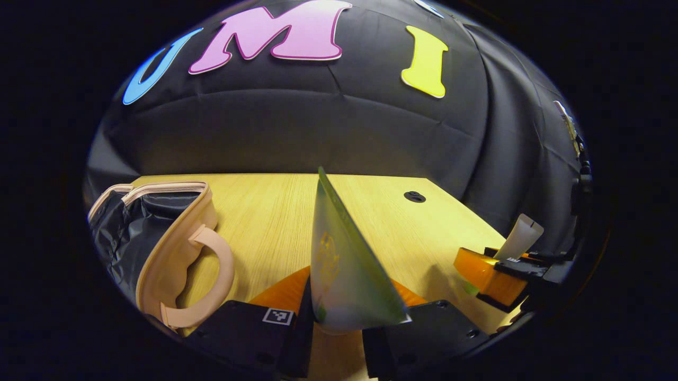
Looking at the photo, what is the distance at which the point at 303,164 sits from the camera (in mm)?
422

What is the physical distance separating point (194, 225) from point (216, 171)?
31.1cm

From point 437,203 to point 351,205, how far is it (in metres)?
0.228

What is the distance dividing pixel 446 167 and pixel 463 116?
0.693ft

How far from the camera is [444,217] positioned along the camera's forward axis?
326 millimetres

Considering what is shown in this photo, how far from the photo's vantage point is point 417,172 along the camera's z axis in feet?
1.599

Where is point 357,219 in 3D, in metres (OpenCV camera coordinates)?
(0.035, 0.053, 0.298)

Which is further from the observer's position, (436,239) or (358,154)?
(358,154)

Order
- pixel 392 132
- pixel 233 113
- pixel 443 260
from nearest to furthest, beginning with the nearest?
pixel 443 260, pixel 233 113, pixel 392 132

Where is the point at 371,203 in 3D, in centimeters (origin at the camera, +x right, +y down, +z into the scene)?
(6.8, 2.4, 34.7)

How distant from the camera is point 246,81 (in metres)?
0.251

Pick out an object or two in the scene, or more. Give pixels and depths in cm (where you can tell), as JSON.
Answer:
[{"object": "slim tube", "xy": [522, 235]}, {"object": "wide pale green tube", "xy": [339, 254]}, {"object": "small pink suitcase", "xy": [175, 254]}, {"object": "wooden table", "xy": [265, 212], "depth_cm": 29.0}]

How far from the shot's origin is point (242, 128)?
32.3 centimetres

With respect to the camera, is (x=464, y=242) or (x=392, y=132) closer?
(x=464, y=242)

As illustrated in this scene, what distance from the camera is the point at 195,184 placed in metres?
0.193

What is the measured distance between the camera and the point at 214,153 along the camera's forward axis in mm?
345

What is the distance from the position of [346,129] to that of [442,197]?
33.1 cm

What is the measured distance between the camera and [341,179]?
1.424 feet
